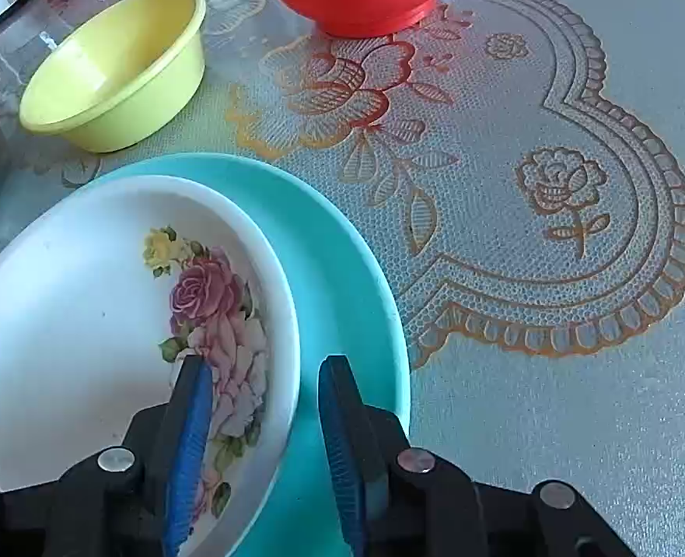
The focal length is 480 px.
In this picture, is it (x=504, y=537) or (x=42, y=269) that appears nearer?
(x=504, y=537)

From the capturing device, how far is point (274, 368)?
11.9cm

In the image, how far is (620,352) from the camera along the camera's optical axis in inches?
4.94

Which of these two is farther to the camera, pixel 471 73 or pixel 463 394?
pixel 471 73

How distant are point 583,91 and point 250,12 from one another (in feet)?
0.66

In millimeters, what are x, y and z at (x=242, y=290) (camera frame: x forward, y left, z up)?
(145, 31, -4)

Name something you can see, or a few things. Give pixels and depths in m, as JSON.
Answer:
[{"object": "teal plate", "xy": [337, 290], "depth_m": 0.143}, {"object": "rose plate", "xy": [89, 345], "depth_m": 0.161}]

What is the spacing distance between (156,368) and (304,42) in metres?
0.18

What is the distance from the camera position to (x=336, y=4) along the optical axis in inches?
7.41

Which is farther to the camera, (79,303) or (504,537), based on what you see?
(79,303)

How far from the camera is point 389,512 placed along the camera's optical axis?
0.242 feet

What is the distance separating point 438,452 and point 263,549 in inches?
2.15

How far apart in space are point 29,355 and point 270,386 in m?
0.11

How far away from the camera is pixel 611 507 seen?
0.349 ft

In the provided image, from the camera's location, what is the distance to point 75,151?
0.24m

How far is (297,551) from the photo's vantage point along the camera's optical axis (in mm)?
111

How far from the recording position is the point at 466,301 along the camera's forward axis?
145mm

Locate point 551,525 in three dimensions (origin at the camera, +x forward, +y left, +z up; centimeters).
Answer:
(6.4, -3.5, -3.9)
